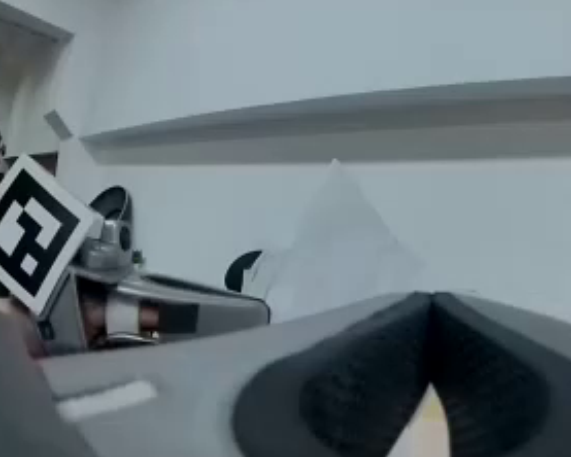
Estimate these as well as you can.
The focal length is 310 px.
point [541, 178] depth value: 57.6 cm
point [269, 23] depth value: 92.7 cm
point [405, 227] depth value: 82.3 cm
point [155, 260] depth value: 162.5 cm
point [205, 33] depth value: 115.3 cm
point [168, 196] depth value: 154.8 cm
